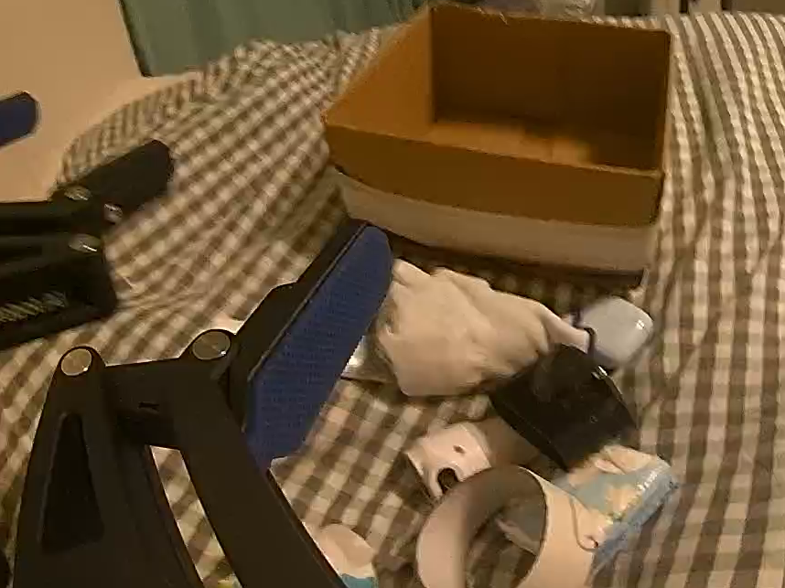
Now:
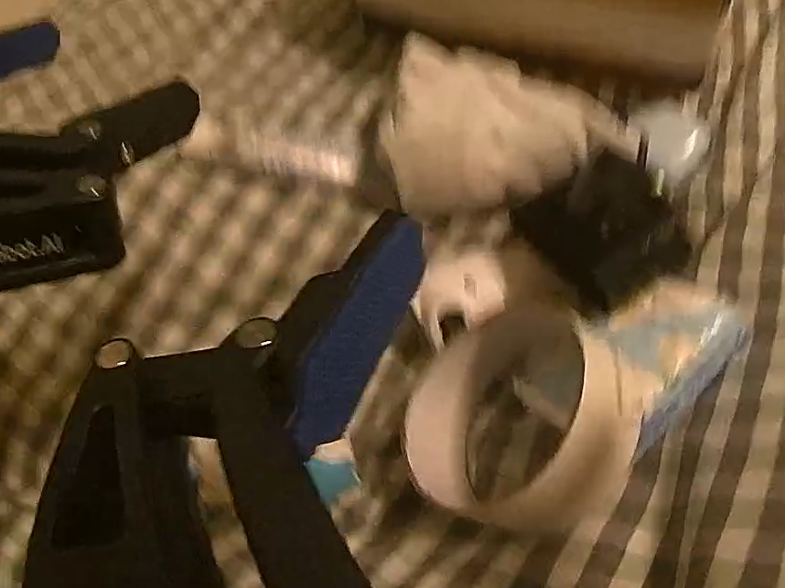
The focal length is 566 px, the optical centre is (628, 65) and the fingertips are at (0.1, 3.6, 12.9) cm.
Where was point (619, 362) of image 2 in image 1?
[575, 504]
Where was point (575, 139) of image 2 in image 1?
[537, 338]
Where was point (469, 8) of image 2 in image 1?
[444, 226]
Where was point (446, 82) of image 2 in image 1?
[429, 292]
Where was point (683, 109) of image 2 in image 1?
[630, 301]
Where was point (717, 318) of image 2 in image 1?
[653, 471]
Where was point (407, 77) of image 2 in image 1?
[396, 286]
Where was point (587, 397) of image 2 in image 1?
[551, 530]
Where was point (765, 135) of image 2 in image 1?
[699, 317]
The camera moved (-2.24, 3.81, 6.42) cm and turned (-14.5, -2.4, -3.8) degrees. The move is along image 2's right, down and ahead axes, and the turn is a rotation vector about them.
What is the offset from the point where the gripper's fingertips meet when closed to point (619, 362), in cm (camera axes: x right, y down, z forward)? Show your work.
In image 1: (575, 504)
Lens distortion: too large to triangulate
Estimated depth ≈ 16.6 cm
Right of the camera ≈ -0.3 cm
Down from the camera ≈ 9.7 cm
From the fingertips = (right, down, depth) - fingertips = (-0.3, 9.7, 16.6) - (0.1, 3.6, 12.9) = (-0.4, 6.1, 3.7) cm
Between the fingers? no
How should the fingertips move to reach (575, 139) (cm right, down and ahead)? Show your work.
In image 1: (537, 338)
Lens distortion: too large to triangulate
Estimated depth ≈ 25.9 cm
Right of the camera = (x - centre x) · depth / focal length = (575 - 628) · 25.9 / 566 = -2.4 cm
Down from the camera = (y - centre y) · depth / focal length = (139 - 65) · 25.9 / 566 = 3.4 cm
From the fingertips = (right, down, depth) - fingertips = (-2.4, 3.4, 25.9) - (0.1, 3.6, 12.9) = (-2.5, -0.2, 13.0) cm
Between the fingers? no
